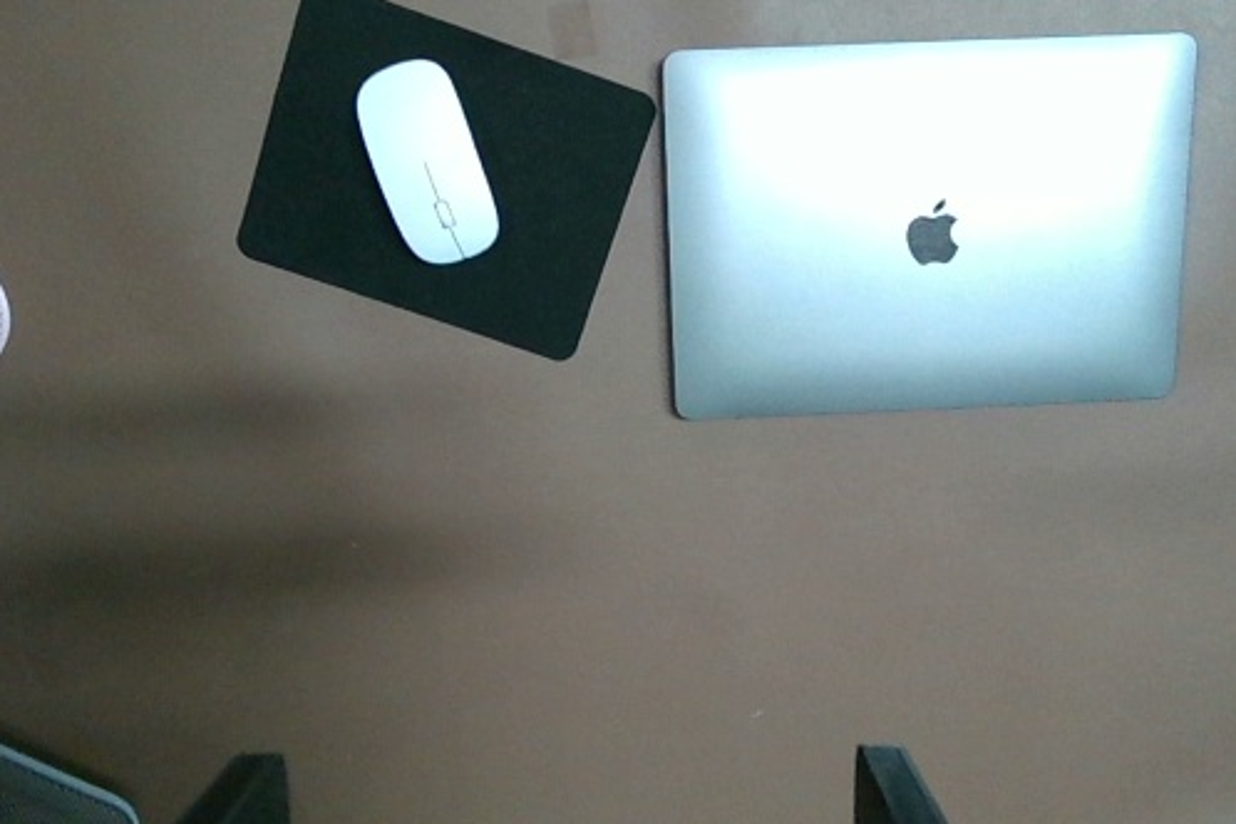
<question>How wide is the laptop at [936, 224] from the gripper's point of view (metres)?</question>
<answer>Approximately 0.208 m</answer>
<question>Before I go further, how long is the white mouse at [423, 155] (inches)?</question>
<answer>Approximately 4.4 in</answer>
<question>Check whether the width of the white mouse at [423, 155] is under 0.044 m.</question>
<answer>No</answer>
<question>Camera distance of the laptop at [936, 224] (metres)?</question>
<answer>Approximately 0.555 m</answer>
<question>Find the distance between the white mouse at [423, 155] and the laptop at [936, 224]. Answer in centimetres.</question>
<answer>Approximately 29.4 cm</answer>
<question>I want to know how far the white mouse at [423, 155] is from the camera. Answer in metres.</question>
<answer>Approximately 0.527 m</answer>
